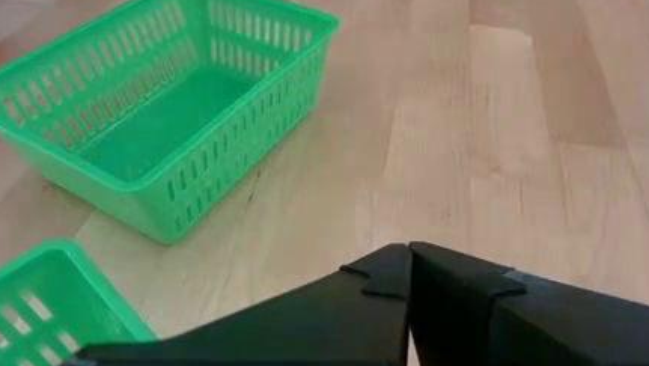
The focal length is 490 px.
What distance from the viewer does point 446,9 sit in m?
0.401

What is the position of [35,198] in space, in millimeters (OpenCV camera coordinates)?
(-144, 8, 253)

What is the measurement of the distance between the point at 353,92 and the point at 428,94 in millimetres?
50

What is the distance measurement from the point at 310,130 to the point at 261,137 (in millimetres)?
41

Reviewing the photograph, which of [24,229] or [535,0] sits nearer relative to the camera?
[24,229]

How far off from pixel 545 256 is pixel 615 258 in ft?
0.113

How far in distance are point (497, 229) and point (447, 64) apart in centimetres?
15.1

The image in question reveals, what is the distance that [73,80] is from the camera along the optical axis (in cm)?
26.7

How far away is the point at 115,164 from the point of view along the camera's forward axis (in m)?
0.271

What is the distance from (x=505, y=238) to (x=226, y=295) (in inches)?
5.25

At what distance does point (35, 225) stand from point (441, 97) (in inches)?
9.41

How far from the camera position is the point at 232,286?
0.214 metres

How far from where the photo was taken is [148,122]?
0.969 ft

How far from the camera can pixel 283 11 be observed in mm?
285

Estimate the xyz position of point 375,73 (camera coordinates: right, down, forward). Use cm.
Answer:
(3.5, -7.5, 33.3)

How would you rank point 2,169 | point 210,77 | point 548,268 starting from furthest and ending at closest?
point 210,77 → point 2,169 → point 548,268

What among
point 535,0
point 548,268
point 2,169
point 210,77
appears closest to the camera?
point 548,268

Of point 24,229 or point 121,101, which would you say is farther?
point 121,101

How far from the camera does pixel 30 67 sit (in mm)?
246

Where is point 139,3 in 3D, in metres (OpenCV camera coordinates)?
(-0.105, -0.102, 0.284)

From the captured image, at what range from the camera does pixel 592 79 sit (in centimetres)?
33.0

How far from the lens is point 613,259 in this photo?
0.731ft

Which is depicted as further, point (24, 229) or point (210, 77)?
point (210, 77)
